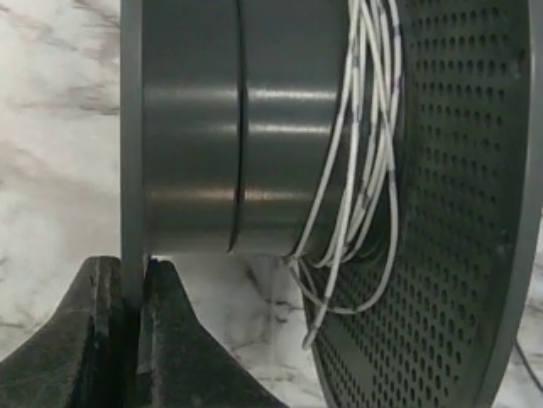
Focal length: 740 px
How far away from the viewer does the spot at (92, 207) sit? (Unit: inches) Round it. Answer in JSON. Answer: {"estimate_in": 13}
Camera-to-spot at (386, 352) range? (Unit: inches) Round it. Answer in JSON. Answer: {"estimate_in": 7}
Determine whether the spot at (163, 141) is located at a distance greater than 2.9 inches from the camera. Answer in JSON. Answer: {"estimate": true}
